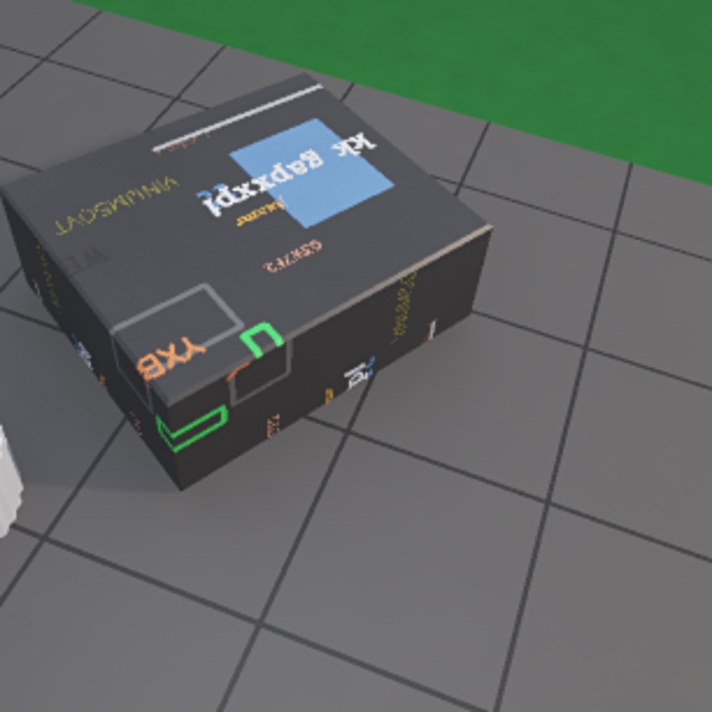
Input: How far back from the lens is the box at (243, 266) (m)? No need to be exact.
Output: That's 0.18 m.
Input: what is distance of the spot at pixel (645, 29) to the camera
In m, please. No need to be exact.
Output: Close to 1.79 m.
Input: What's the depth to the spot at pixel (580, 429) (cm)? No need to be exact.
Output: Looks like 19 cm.
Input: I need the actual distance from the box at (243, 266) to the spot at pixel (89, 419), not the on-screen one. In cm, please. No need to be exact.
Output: Looks like 5 cm.
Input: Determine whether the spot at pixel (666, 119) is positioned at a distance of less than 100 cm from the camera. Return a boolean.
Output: False
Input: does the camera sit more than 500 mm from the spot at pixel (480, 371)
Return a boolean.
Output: False
